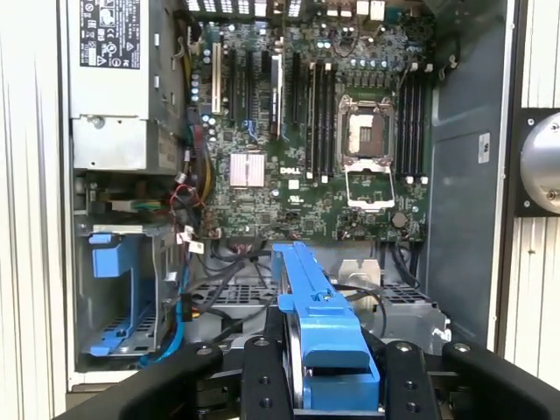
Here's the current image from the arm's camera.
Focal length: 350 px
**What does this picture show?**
An open Dell computer case is seen from above, with its green motherboard exposed and a robot gripper holding a blue bracket over the lower part.

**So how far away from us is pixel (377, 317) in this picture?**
15.8 in

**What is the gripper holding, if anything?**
It is holding a blue plastic bracket.

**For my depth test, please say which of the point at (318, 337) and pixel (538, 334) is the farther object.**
pixel (538, 334)

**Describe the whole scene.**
An opened desktop computer lies on a pale, ridged surface, showing a green Dell motherboard with memory slots and a processor socket. A metal box with a printed label sits at the upper left, with a blue plastic part and cables below it. Black gripper fingers reach in from the bottom edge around a blue bracket, and a rounded silver object is partly visible at the right.

